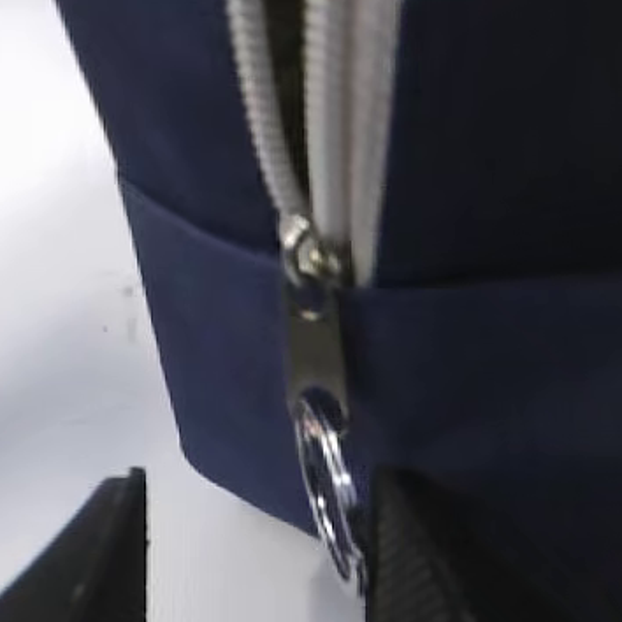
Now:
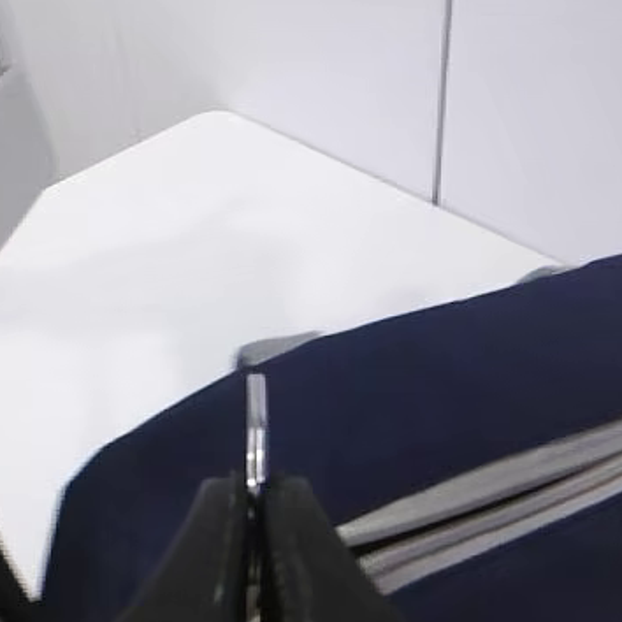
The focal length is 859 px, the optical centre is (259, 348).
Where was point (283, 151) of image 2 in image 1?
out of view
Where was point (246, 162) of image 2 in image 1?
out of view
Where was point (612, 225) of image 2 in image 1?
out of view
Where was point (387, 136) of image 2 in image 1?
out of view
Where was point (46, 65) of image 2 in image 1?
out of view
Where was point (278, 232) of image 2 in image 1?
out of view
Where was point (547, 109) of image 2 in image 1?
out of view
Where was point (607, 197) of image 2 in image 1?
out of view
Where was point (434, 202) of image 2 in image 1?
out of view
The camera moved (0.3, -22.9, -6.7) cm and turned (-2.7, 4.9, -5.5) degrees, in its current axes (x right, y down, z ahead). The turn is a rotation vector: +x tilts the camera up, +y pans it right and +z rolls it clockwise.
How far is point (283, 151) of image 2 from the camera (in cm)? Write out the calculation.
In image 1: out of view, so can't triangulate
Depth: about 76.1 cm
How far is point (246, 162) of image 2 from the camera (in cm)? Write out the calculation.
In image 1: out of view, so can't triangulate
Depth: about 75.7 cm
